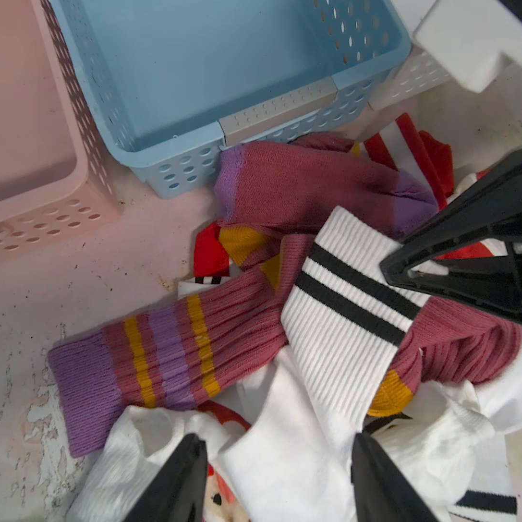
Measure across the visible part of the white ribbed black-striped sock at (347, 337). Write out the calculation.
Actual size ≈ 7.0 cm
Edge pixels: (284, 307), (392, 359)
Size in pixels = sqrt((392 - 284)^2 + (359 - 307)^2) = 120 px
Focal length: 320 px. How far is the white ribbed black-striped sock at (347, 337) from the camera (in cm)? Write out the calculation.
Distance from the camera = focal length * actual size / size in pixels = 320 * 7.0 / 120 = 18.7 cm
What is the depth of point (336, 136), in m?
0.268
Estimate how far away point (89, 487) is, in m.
0.207
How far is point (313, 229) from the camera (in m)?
0.235
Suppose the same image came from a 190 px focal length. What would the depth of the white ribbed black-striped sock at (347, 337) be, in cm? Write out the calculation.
Distance from the camera = focal length * actual size / size in pixels = 190 * 7.0 / 120 = 11.1 cm
